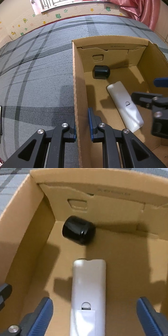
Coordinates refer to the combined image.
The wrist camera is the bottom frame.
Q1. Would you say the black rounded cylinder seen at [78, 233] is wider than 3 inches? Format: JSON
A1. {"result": false}

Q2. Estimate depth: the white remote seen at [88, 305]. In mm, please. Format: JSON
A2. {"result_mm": 181}

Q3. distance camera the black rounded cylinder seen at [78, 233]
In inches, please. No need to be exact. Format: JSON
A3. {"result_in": 8}

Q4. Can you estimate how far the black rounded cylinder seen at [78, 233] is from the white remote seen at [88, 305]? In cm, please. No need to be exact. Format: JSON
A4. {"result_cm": 10}

